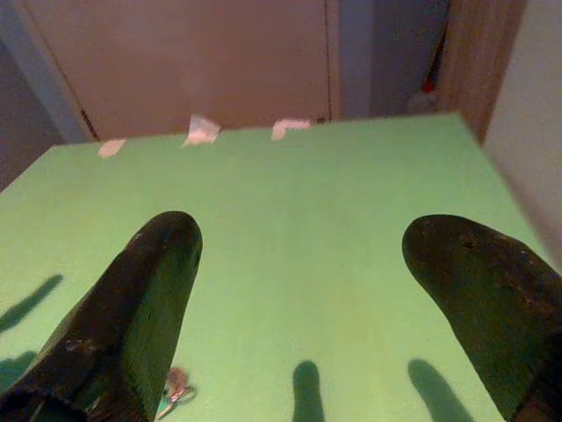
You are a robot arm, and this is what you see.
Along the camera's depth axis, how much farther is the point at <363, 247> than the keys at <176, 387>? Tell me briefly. 6.9 cm behind.
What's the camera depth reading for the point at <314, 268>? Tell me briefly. 28.6 cm from the camera.
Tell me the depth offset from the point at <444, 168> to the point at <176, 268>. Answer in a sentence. I'd say -28.2 cm.
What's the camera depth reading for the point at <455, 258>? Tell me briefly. Depth: 8.1 cm.
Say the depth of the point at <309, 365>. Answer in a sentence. That's 22.8 cm.
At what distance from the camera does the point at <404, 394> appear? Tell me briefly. Close to 20.7 cm.
